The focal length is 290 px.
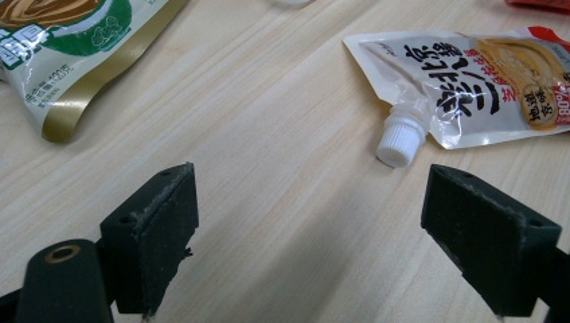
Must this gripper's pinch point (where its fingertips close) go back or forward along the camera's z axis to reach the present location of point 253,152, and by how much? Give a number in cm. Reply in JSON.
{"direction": "forward", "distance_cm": 2.6}

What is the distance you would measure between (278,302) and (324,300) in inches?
0.73

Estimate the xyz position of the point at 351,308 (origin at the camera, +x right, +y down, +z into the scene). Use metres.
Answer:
(0.027, 0.059, 0.117)

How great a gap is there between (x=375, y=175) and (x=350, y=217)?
1.06 inches

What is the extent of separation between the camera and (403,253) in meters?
0.130

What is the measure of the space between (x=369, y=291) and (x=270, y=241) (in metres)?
0.046

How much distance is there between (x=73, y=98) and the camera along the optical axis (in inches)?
4.80

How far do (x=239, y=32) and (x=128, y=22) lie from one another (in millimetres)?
59

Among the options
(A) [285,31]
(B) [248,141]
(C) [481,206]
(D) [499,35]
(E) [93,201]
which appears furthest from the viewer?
(D) [499,35]

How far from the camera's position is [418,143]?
0.139 metres

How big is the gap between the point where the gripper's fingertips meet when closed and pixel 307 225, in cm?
2.6

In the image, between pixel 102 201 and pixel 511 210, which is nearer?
pixel 511 210

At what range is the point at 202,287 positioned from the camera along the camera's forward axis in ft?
0.366

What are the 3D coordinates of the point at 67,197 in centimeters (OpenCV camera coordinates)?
(-8.8, 1.4, 11.7)

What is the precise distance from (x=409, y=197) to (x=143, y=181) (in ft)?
0.407

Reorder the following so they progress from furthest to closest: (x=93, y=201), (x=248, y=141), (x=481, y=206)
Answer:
(x=248, y=141) > (x=93, y=201) > (x=481, y=206)

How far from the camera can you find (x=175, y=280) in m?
0.111

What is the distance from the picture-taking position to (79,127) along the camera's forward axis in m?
0.131

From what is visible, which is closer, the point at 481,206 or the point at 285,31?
the point at 481,206

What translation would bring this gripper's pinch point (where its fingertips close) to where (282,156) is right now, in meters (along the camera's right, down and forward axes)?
(-0.011, -0.010, 0.028)

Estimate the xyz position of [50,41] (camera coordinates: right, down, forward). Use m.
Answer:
(-0.101, -0.052, 0.124)

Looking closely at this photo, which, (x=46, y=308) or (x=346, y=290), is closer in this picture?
(x=46, y=308)

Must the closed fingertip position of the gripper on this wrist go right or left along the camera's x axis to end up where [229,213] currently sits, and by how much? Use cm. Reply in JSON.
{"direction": "left", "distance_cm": 3.4}

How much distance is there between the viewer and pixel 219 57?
162 mm

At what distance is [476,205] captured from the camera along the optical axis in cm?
7.3

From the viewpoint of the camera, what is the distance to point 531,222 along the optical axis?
62 mm

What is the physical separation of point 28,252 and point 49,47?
0.084 m
